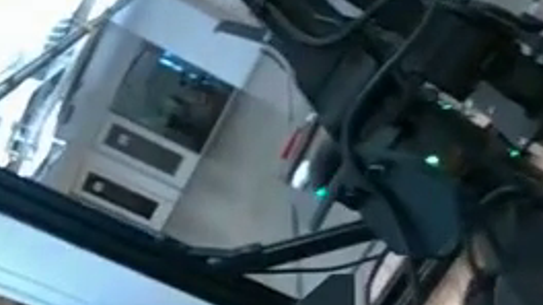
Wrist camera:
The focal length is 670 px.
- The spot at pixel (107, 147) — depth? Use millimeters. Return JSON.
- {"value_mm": 5002}
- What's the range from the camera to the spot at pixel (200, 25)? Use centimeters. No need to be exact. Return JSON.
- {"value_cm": 495}
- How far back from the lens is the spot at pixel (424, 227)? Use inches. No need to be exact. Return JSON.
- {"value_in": 16}
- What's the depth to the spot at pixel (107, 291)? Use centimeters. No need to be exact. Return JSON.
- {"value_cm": 410}
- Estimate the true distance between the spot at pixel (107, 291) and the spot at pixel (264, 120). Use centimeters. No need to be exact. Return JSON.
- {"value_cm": 169}
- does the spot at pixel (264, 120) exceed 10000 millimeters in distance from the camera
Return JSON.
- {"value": false}
